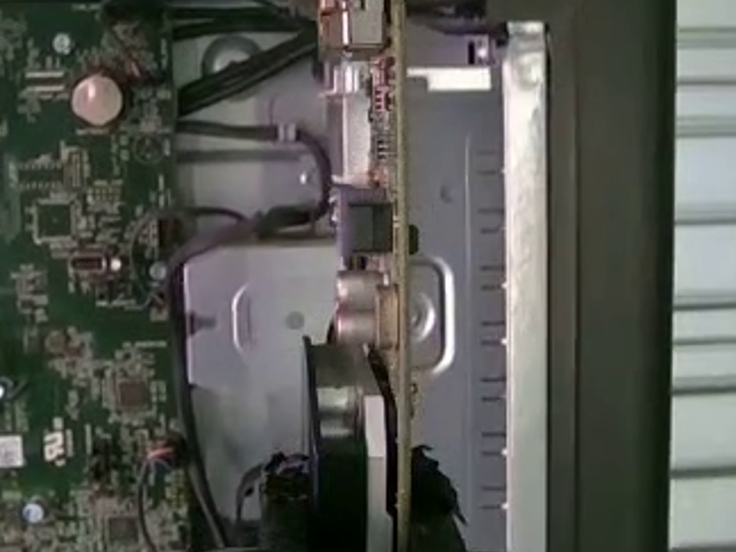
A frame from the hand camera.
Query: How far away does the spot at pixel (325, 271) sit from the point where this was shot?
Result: I'd say 29.4 centimetres.
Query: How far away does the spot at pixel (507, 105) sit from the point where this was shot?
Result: I'd say 22.7 centimetres.
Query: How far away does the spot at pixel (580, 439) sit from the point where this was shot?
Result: I'd say 23.9 centimetres.
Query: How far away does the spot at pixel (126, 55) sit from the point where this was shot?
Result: I'd say 35.4 centimetres.
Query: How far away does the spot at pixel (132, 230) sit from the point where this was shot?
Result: I'd say 36.5 centimetres.
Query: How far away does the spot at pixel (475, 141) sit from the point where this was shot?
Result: I'd say 29.3 centimetres.
